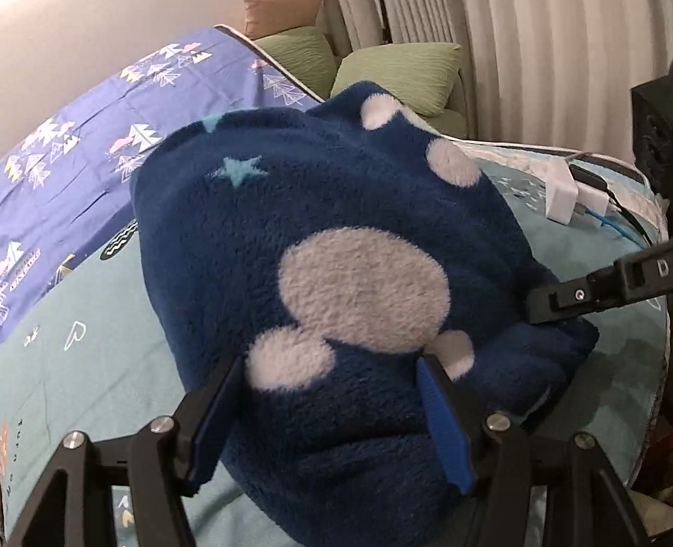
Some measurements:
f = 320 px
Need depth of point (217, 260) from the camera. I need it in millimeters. About 120 mm.
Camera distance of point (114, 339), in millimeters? I'd estimate 270 mm.
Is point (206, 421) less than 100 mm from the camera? Yes
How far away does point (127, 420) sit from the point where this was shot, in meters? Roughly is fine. 0.19 m from the camera.
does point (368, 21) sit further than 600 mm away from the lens Yes
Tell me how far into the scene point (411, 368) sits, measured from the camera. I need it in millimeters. It's roughly 123 mm from the lens.
